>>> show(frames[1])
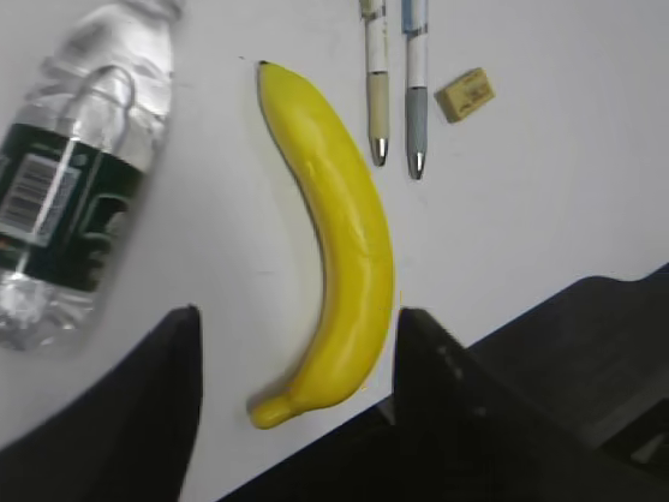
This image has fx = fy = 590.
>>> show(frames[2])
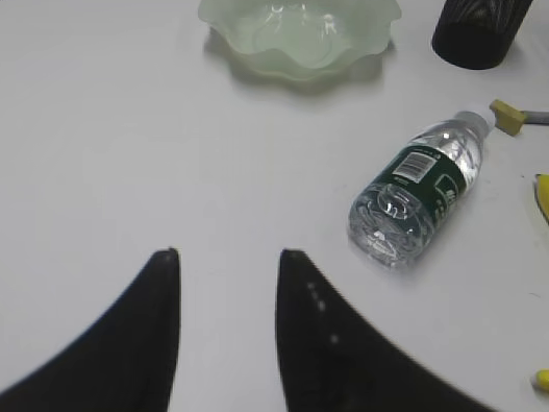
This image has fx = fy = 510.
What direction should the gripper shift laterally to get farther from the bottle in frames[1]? right
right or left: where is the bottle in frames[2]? right
